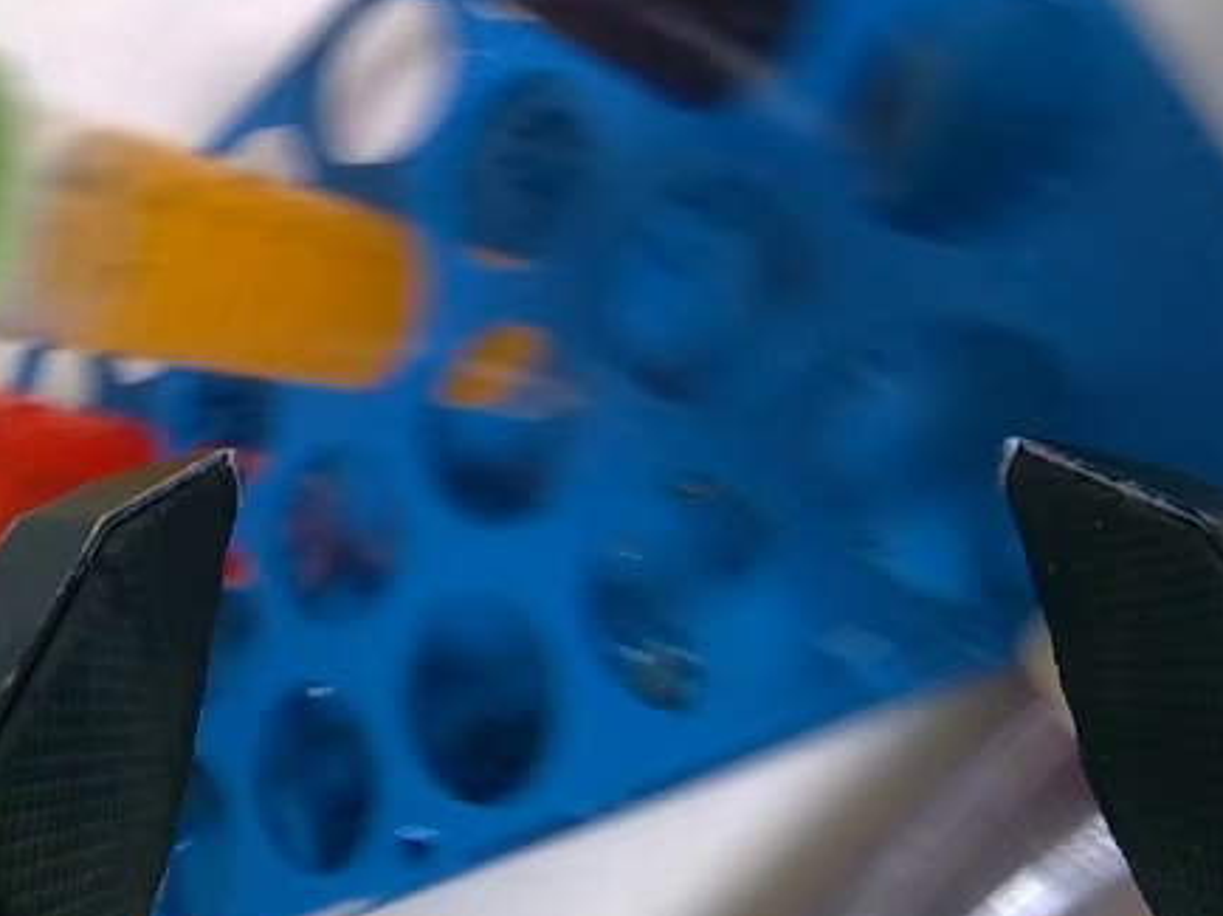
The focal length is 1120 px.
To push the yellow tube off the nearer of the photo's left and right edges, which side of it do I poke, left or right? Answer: right
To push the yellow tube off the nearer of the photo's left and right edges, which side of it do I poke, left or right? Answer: right
